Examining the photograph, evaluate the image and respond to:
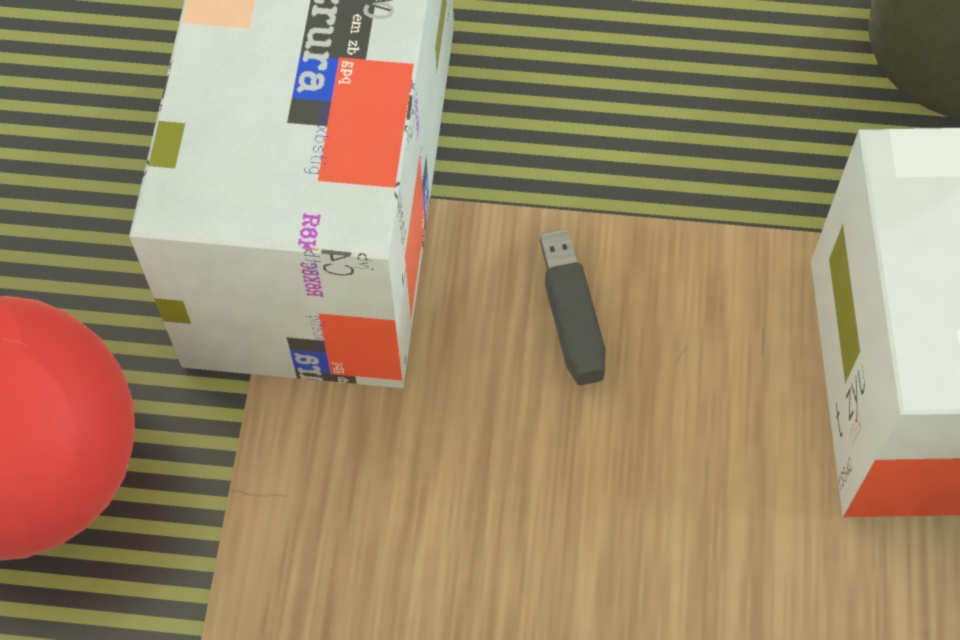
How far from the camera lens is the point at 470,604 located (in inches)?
16.30

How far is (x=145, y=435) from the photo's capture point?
436 mm

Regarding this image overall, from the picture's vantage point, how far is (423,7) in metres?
0.408

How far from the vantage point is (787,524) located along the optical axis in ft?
1.388

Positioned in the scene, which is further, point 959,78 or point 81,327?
point 959,78

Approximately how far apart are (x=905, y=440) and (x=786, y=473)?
5.7 centimetres

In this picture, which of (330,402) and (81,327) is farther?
(330,402)

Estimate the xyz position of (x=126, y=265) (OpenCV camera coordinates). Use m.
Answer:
(-0.100, -0.015, 0.460)

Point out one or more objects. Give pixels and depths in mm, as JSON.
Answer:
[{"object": "box", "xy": [294, 184], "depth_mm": 385}]

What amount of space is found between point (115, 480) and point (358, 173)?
0.320 ft

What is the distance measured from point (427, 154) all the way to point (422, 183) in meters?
0.011

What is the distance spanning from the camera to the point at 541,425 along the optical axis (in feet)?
1.431

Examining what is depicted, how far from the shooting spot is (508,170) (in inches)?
18.63

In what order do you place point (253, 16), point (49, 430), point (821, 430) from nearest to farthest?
point (49, 430) < point (253, 16) < point (821, 430)

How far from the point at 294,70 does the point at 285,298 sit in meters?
0.056

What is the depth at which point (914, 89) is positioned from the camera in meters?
0.478

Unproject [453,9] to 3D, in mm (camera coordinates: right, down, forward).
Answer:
(-8, -96, 500)

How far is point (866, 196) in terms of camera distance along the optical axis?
39.1 cm
